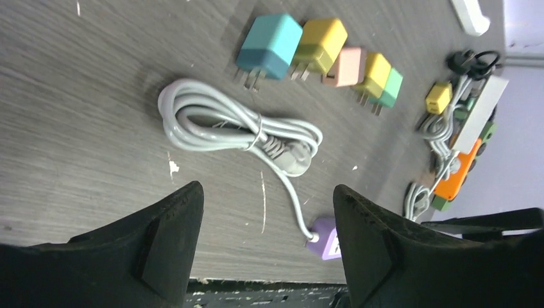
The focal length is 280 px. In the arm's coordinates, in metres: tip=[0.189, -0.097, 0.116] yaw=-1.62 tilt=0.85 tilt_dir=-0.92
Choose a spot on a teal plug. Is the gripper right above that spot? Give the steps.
Teal plug: at (272, 38)
Going straight down, the gripper lands at: (194, 148)
Error right in the image ≈ 0.062 m
Error up in the image ≈ 0.078 m
Image right, in the arm's axes = (cos(yaw), sin(yaw)) = (cos(-1.62), sin(-1.62)) = (-0.049, -0.999)
Image up, in the arm's axes = (-sin(yaw), cos(yaw)) = (0.999, -0.049)
Move = error right · image right + error up · image up = 0.062 · (-0.049, -0.999) + 0.078 · (0.999, -0.049) = (0.075, -0.066) m
Target = tip + move = (0.189, -0.097) + (0.075, -0.066) = (0.264, -0.163) m
Distance to move = √(0.075² + (-0.066)²) = 0.100 m
Lined up (within 0.02 m)? 0.100 ≥ 0.02, so no
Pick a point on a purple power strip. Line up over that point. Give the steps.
Purple power strip: at (325, 247)
Going straight down, the gripper lands at: (194, 148)
Error right in the image ≈ 0.166 m
Error up in the image ≈ -0.176 m
Image right, in the arm's axes = (cos(yaw), sin(yaw)) = (cos(-1.62), sin(-1.62)) = (-0.049, -0.999)
Image up, in the arm's axes = (-sin(yaw), cos(yaw)) = (0.999, -0.049)
Move = error right · image right + error up · image up = 0.166 · (-0.049, -0.999) + (-0.176) · (0.999, -0.049) = (-0.184, -0.157) m
Target = tip + move = (0.189, -0.097) + (-0.184, -0.157) = (0.005, -0.254) m
Distance to move = √((-0.184)² + (-0.157)²) = 0.242 m
Lined up before moving (within 0.02 m)? 0.242 ≥ 0.02, so no
